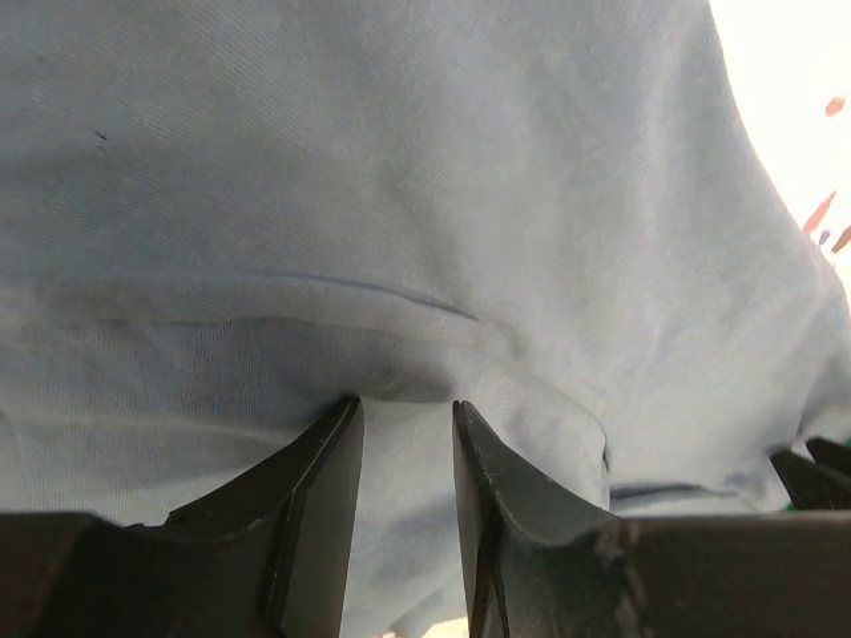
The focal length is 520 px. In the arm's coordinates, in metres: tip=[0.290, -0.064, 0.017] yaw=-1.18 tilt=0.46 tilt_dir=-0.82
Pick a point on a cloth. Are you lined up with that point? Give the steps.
Cloth: at (279, 206)
Where the gripper would land: (396, 393)
Offset right in the image ~ -0.023 m
Offset up in the image ~ 0.063 m
Image right, in the arm's axes = (cos(yaw), sin(yaw)) = (cos(-1.18), sin(-1.18)) = (0.381, -0.925)
Image up, in the arm's axes = (-sin(yaw), cos(yaw)) = (0.925, 0.381)
Move = offset right * image right + offset up * image up = -0.023 * (0.381, -0.925) + 0.063 * (0.925, 0.381) = (0.050, 0.045) m
Goal = tip + move = (0.290, -0.064) + (0.050, 0.045) = (0.340, -0.019) m
Distance to move = sqrt(0.050**2 + 0.045**2) = 0.067 m
Lined up (within 0.02 m)? 0.067 >= 0.02, so no
